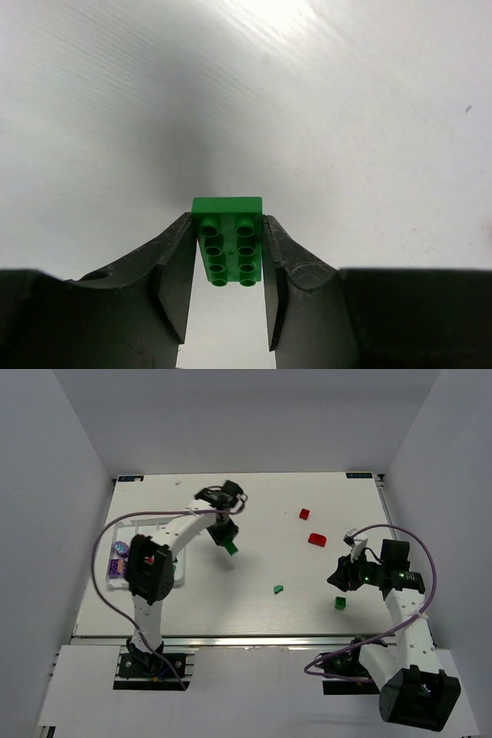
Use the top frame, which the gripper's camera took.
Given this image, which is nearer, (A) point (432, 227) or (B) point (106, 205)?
(B) point (106, 205)

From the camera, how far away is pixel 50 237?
246mm

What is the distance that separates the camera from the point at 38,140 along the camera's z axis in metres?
0.202

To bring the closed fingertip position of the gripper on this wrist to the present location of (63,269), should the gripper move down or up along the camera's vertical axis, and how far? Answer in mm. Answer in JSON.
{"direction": "down", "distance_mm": 56}

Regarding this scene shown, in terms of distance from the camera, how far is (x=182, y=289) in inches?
4.35

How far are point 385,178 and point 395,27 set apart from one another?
115mm

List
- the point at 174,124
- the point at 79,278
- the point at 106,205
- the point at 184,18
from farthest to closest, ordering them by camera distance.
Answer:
the point at 79,278 → the point at 106,205 → the point at 174,124 → the point at 184,18

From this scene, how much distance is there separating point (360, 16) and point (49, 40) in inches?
7.30

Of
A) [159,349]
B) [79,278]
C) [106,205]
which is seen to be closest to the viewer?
[159,349]

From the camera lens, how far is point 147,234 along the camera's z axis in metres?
0.255

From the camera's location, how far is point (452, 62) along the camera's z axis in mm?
206

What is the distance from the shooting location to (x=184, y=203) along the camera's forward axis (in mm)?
243

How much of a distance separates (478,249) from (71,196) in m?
0.394

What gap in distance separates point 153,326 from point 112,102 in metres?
0.162

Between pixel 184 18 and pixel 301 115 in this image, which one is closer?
pixel 184 18

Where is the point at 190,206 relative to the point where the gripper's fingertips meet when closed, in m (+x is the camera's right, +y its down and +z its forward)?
(-0.035, -0.001, 0.096)

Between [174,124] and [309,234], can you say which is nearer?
[174,124]

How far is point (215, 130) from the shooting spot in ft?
0.700

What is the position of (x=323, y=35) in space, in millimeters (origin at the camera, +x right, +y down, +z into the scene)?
(52, -95, 187)

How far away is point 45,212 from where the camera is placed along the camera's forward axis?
23.2 cm

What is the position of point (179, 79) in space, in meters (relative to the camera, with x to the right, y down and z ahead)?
(-0.039, -0.069, 0.192)

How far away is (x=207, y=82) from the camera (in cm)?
19.5

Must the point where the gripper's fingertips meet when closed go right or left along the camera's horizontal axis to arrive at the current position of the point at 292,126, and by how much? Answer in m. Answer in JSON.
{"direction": "right", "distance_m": 0.043}

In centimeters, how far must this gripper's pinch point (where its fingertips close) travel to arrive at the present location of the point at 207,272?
3.6

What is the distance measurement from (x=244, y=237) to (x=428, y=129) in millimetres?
184

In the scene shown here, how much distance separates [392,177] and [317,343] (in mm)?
231

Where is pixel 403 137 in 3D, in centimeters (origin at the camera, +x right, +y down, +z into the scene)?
(12.7, -3.9, 23.3)
